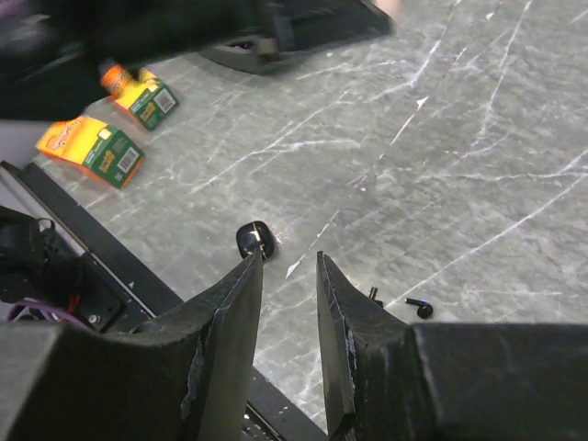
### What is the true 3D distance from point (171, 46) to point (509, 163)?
The Euclidean distance from point (171, 46) to point (509, 163) measures 0.409 meters.

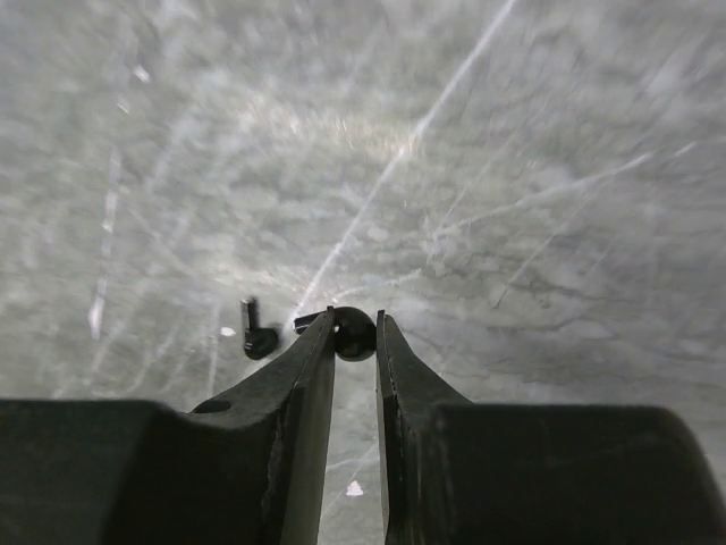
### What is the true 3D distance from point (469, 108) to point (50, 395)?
The Euclidean distance from point (469, 108) to point (50, 395) measures 0.298 meters.

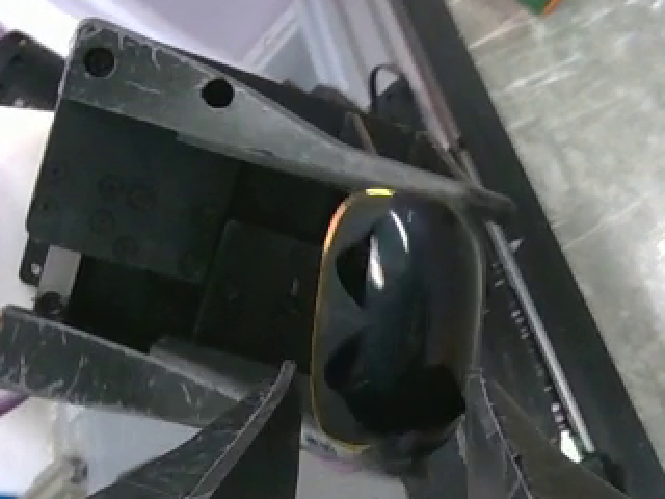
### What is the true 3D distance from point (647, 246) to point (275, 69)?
The Euclidean distance from point (647, 246) to point (275, 69) measures 0.438 meters.

